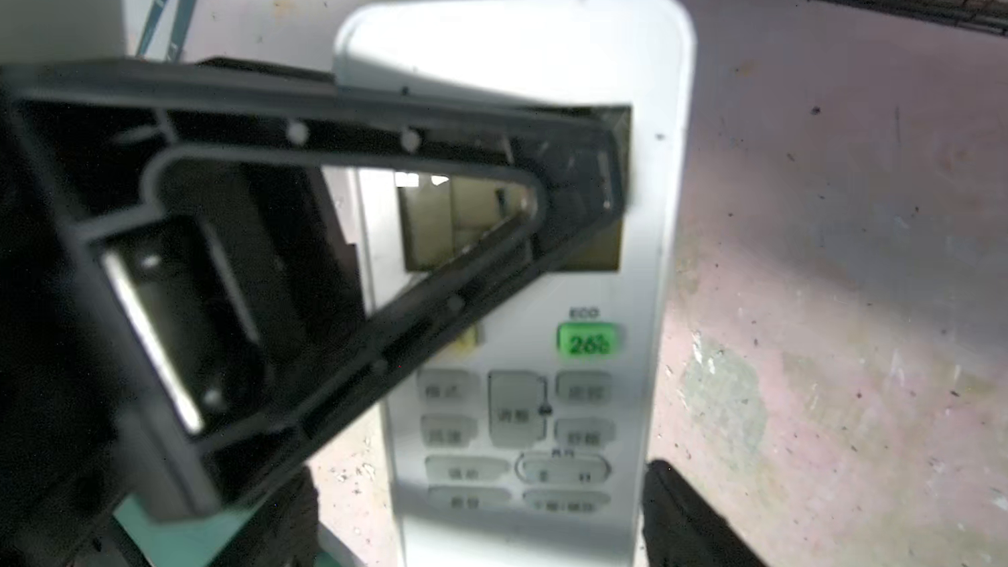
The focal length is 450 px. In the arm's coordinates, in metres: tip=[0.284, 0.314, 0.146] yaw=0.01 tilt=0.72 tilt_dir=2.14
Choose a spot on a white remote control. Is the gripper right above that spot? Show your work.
White remote control: pixel (526, 425)
Going straight down, the gripper lands at: (589, 373)
Error right in the image: about 0.015 m (measured in the arm's xy plane; from this camera angle, the point appears left of the landing spot)
Error up in the image: about 0.016 m (measured in the arm's xy plane; from this camera angle, the point appears below the landing spot)
Image right, in the arm's axes = (cos(yaw), sin(yaw)) = (cos(0.01), sin(0.01)) = (1.000, 0.010)
Image up, in the arm's axes = (-sin(yaw), cos(yaw)) = (-0.010, 1.000)
Move = error right * image right + error up * image up = 0.015 * (1.000, 0.010) + 0.016 * (-0.010, 1.000) = (0.015, 0.016) m
New position = tip + move = (0.284, 0.314) + (0.015, 0.016) = (0.299, 0.330) m
Distance to move = sqrt(0.015^2 + 0.016^2) = 0.022 m
Lined up (within 0.02 m)? 0.022 >= 0.02, so no
